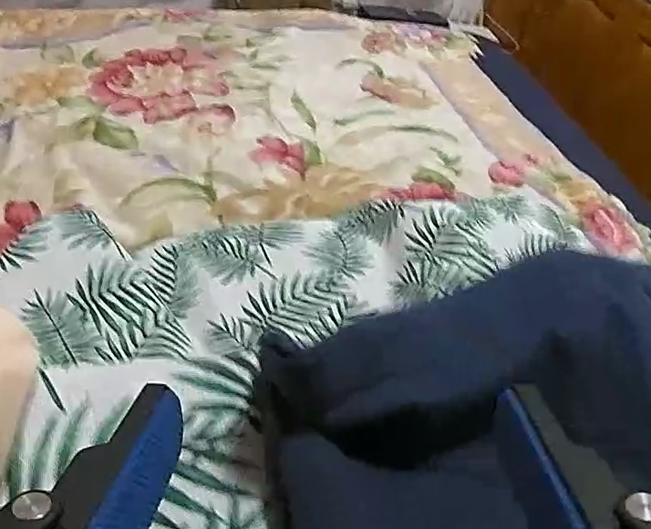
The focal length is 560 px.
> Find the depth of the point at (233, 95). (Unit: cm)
That's 91 cm.
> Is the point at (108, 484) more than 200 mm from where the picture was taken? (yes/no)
No.
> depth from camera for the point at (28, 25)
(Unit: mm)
Depth: 993 mm.
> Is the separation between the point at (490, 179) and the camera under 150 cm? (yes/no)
Yes.
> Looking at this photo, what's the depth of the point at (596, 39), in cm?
It's roughly 151 cm from the lens.
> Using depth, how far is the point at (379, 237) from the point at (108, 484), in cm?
They're about 58 cm apart.
